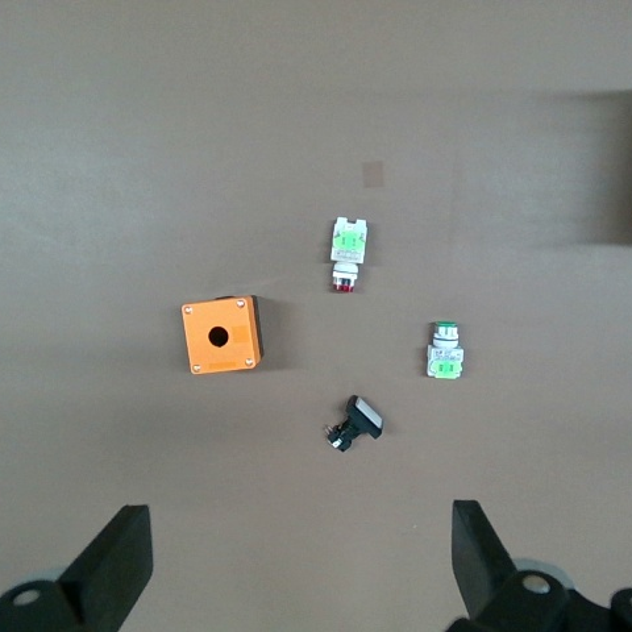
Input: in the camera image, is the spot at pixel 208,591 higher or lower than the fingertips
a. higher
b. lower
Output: b
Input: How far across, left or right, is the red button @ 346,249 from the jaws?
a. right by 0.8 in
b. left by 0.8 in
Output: a
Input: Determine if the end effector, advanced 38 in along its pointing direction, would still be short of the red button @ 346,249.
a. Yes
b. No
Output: b
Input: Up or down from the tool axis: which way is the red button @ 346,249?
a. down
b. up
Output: b
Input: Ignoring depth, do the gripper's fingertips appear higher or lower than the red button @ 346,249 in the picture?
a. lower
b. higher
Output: a
